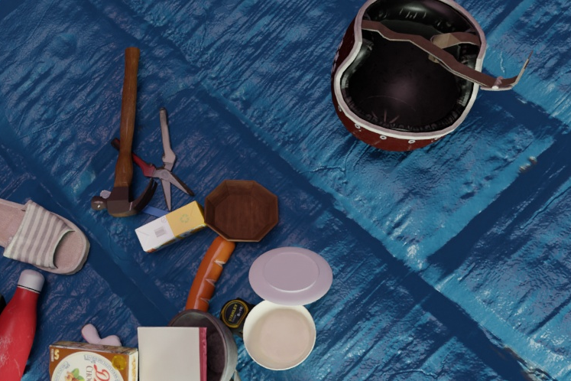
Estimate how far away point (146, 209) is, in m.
1.257
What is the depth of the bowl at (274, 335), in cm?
112.7
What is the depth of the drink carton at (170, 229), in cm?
121.2
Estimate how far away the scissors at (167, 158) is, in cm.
127.7
